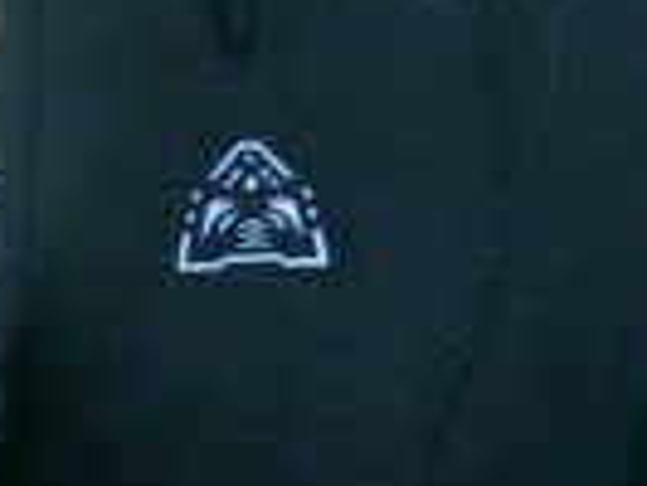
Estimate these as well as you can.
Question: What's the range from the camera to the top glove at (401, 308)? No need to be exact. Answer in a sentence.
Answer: From the viewpoint of this photo, the top glove at (401, 308) is 11 centimeters away.

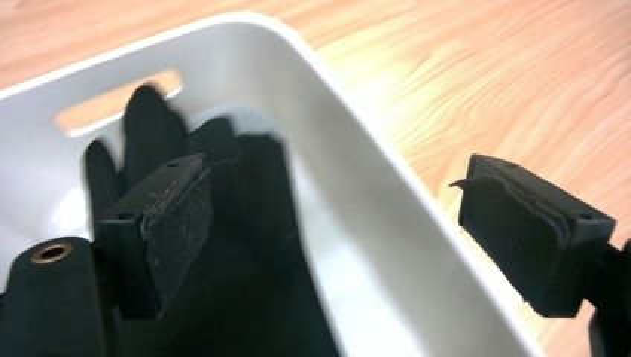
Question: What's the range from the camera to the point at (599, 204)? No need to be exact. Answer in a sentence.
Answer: From the viewpoint of this photo, the point at (599, 204) is 27 centimeters away.

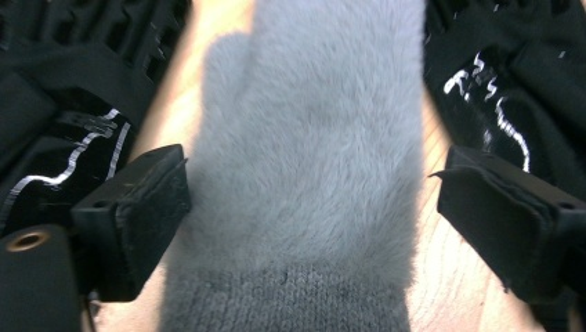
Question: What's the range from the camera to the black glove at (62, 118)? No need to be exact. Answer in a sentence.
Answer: From the viewpoint of this photo, the black glove at (62, 118) is 12 centimeters away.

